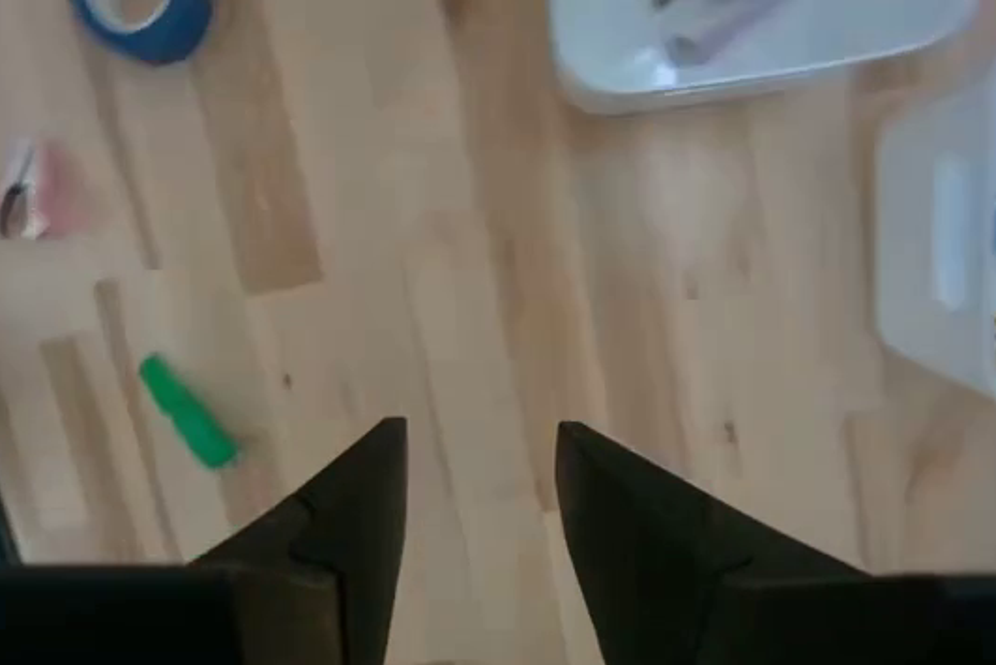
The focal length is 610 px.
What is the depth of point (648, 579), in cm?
7.0
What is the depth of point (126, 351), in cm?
34.7
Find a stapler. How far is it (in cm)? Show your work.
Position in the image: (188, 413)
Edge pixels: (143, 362), (228, 464)
Apparent size = √((228 - 143)² + (464 - 362)²) = 133 px
Actual size ≈ 7.6 cm
Distance = focal length × actual size / apparent size = 610 × 7.6 / 133 = 34.9 cm
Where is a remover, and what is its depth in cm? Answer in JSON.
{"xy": [23, 182], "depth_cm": 33.2}
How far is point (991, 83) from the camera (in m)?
0.270
